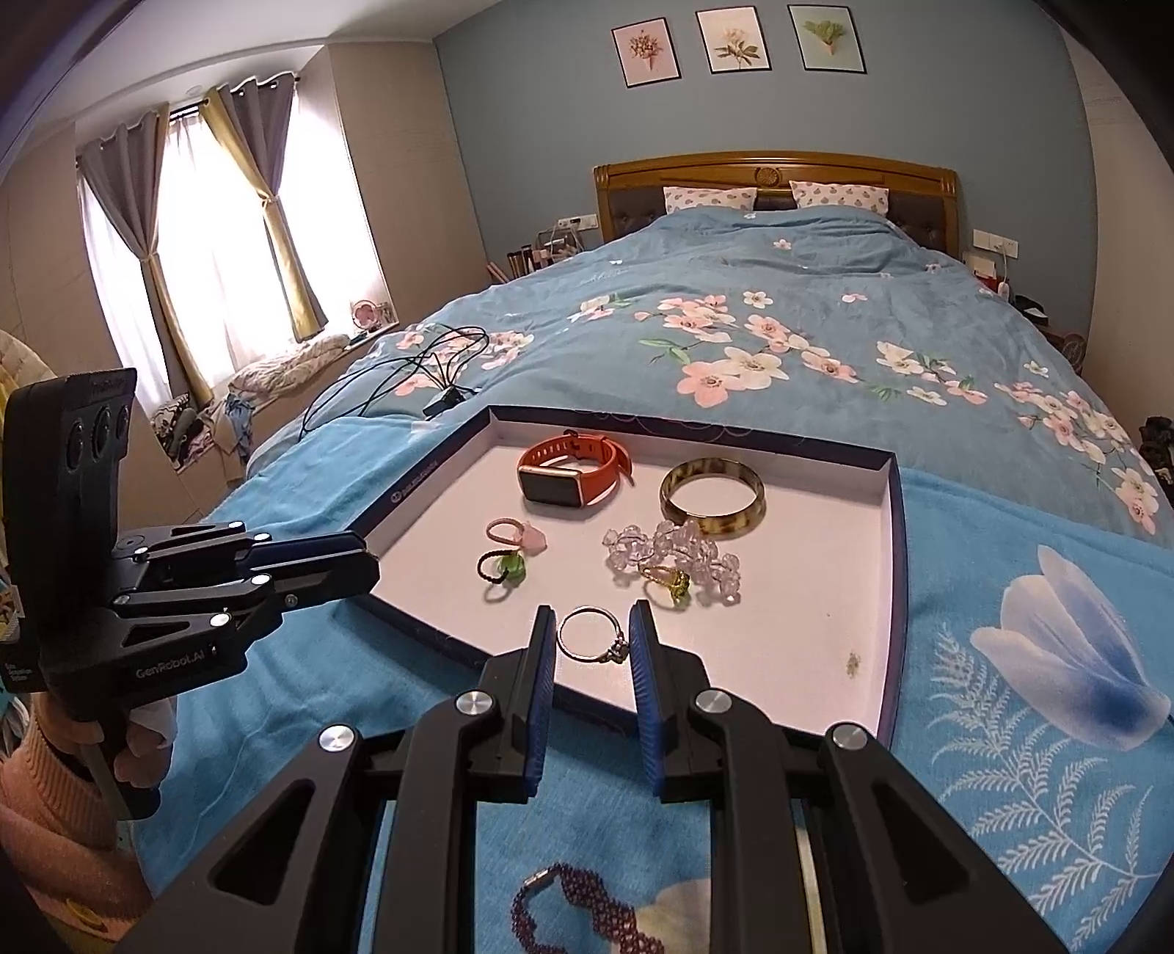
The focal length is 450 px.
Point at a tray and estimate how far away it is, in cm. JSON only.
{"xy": [808, 643], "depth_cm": 17.6}
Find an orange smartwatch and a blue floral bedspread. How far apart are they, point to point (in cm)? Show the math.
Orange smartwatch: pixel (544, 485), depth ≈ 27.3 cm
Blue floral bedspread: pixel (800, 323), depth ≈ 68.7 cm
Difference across the image ≈ 50.9 cm
Depth difference = 68.7 - 27.3 = 41.4 cm
Total distance = √(difference across the image² + depth difference²) = √(50.9² + 41.4²) = 65.6 cm
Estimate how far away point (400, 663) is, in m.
0.21
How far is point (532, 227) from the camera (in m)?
2.32
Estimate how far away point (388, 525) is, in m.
0.28
